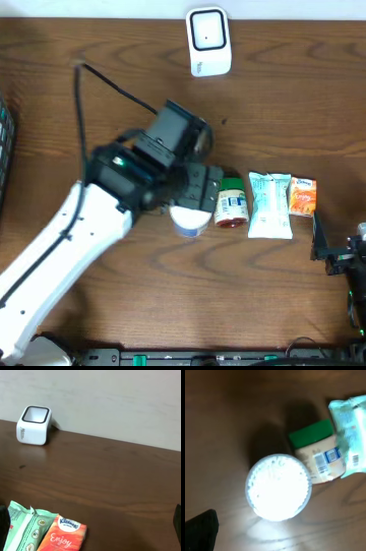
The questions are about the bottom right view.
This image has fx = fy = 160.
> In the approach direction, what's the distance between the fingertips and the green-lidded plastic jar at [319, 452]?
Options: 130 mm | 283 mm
130 mm
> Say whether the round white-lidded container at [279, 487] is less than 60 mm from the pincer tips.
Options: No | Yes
No
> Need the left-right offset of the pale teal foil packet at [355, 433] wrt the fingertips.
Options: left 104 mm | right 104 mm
right 104 mm
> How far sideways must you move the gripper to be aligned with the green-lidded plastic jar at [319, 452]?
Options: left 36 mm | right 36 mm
right 36 mm
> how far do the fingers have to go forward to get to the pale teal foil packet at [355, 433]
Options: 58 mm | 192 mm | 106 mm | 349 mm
192 mm
